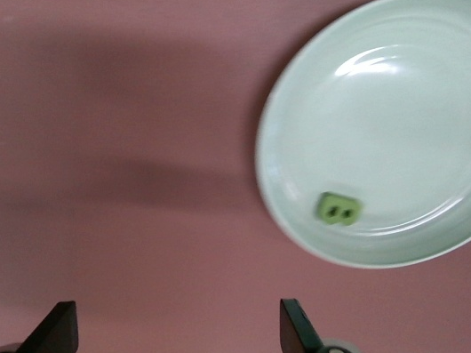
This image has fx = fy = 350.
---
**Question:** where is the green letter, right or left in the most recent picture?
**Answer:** Right

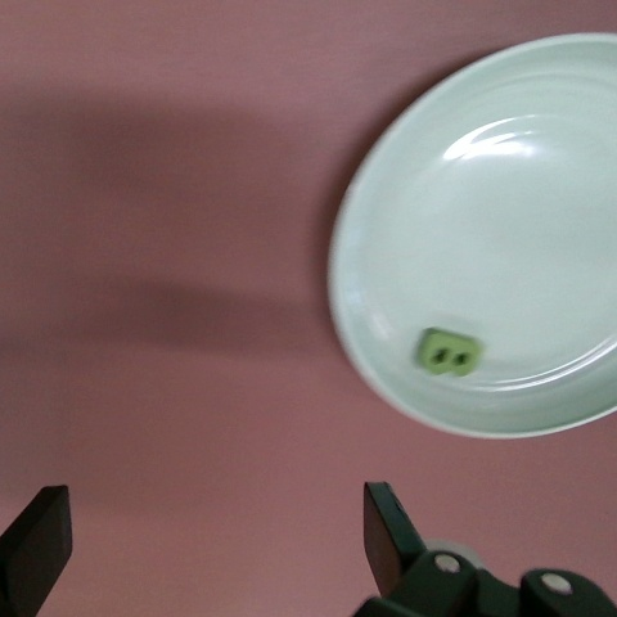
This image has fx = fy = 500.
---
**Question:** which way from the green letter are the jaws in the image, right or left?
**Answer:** Left

